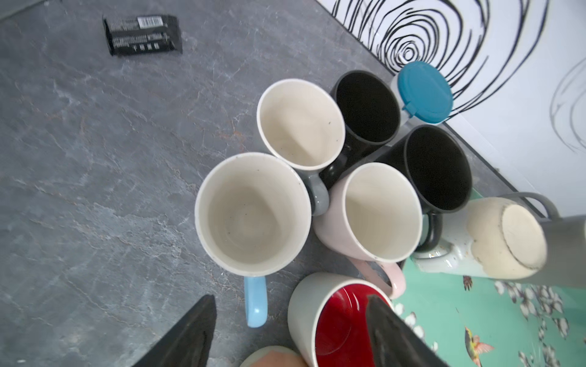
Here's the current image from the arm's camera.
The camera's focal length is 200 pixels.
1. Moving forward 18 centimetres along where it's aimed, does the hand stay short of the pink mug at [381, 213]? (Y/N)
N
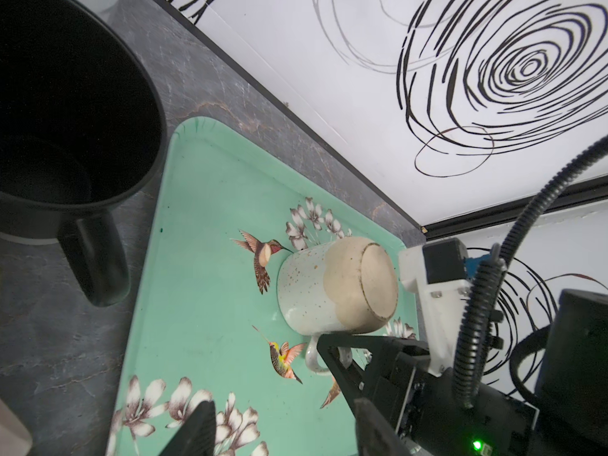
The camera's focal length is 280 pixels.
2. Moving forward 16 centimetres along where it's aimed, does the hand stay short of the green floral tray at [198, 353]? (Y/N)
N
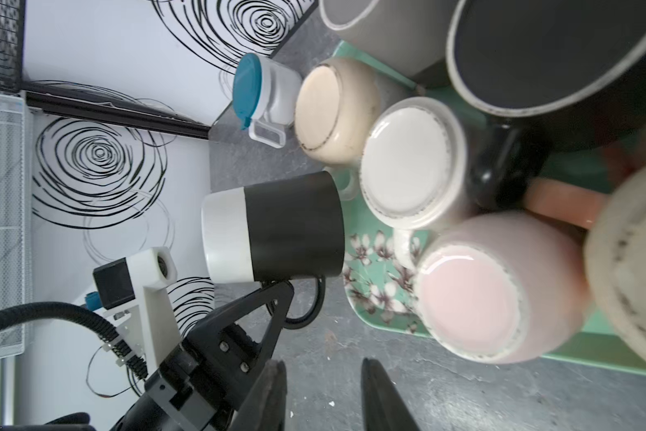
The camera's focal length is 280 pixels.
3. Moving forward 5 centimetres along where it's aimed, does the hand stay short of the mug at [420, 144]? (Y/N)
Y
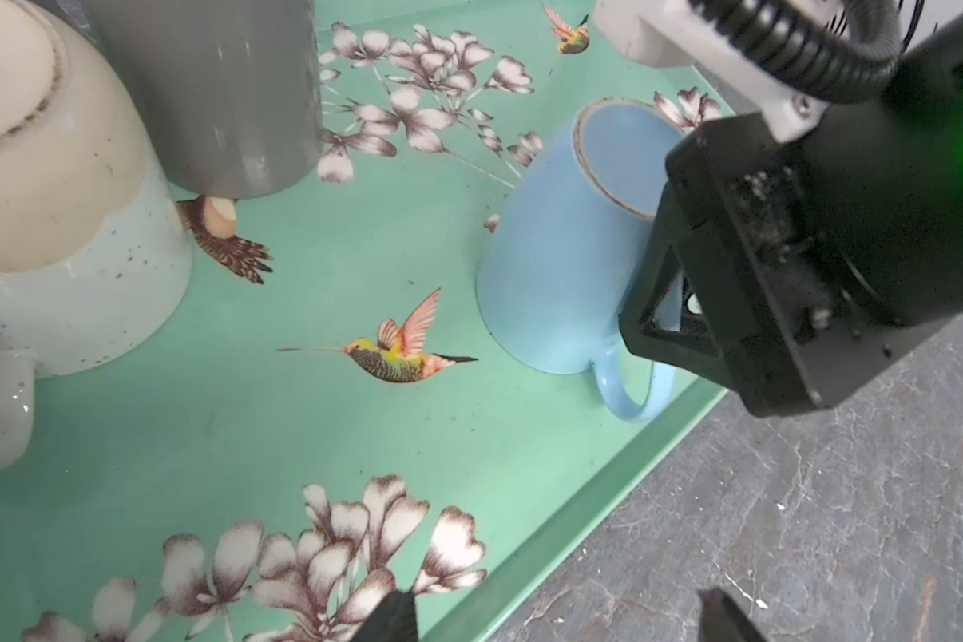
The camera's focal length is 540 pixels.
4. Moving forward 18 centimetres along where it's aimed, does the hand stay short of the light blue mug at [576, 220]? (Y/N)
N
